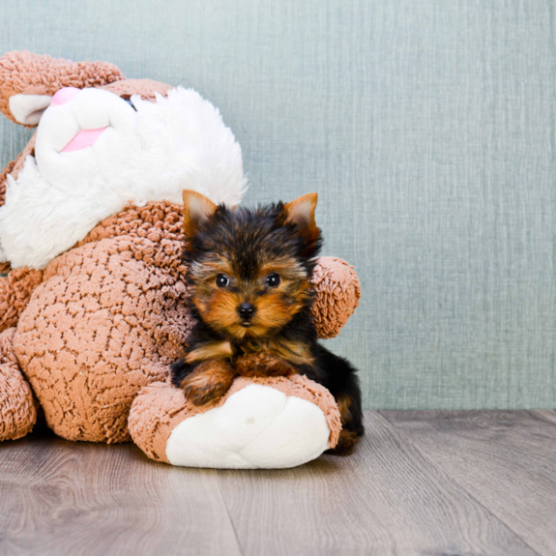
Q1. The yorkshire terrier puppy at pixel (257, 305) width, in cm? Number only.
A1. 11.4

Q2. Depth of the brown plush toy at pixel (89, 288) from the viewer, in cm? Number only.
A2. 80.7

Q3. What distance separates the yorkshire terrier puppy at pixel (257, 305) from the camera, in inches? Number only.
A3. 27.8

